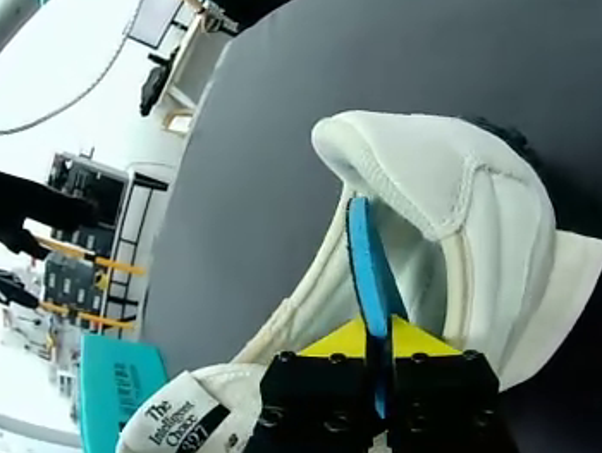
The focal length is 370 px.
Measured from the camera, the closer of the point at column 221, row 136 and the point at column 112, row 102 is the point at column 221, row 136.
Seen from the camera, the point at column 246, row 378 lies at a depth of 12 centimetres.
In the real scene, the point at column 221, row 136 and the point at column 112, row 102 are separated by 259 centimetres, point to point.
Of the point at column 167, row 86 and the point at column 226, row 403, the more distant from the viewpoint is the point at column 167, row 86.
